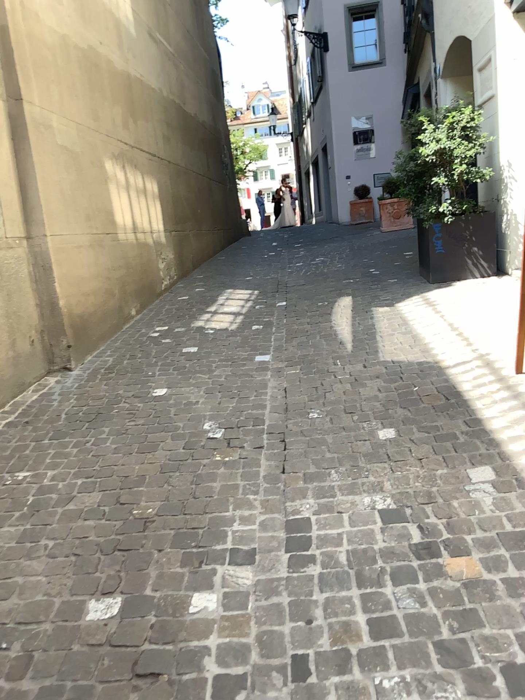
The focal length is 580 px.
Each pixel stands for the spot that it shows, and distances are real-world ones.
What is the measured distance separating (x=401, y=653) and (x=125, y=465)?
5.28 feet

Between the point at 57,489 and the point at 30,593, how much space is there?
0.68m

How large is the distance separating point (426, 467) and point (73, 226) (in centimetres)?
325

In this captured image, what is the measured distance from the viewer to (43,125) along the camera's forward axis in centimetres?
416

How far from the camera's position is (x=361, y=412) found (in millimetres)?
3100

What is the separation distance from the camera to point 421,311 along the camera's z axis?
15.0 ft

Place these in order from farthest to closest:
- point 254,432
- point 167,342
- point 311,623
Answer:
1. point 167,342
2. point 254,432
3. point 311,623

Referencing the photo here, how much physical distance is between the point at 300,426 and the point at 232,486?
63cm

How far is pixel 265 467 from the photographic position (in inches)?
106

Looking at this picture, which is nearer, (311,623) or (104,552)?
(311,623)

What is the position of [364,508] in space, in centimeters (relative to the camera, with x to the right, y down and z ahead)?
(39, 63, 228)

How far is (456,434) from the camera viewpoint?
270 cm

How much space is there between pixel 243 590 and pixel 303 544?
11.8 inches

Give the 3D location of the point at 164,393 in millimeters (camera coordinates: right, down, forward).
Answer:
(-622, 287, 3650)

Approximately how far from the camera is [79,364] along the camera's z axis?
4367 millimetres

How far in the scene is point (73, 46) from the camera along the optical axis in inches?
190

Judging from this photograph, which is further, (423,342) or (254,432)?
(423,342)

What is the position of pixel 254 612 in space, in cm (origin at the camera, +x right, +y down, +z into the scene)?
(-3, 84, 184)

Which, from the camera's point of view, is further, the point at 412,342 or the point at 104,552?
the point at 412,342

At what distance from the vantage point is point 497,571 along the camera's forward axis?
186 centimetres

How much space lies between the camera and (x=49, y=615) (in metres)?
1.90

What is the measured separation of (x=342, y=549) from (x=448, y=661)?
55cm

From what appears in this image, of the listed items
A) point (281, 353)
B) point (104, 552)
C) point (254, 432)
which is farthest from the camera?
point (281, 353)
